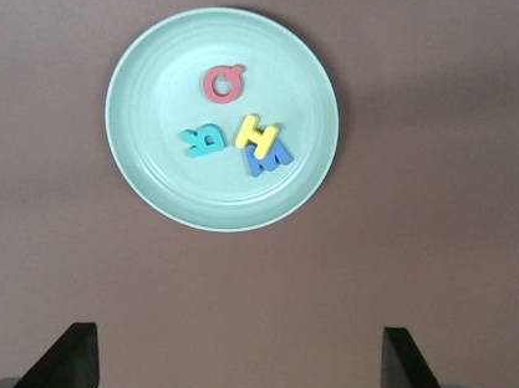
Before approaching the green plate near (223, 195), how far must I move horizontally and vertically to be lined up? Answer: left 3.6 centimetres / up 1.1 centimetres
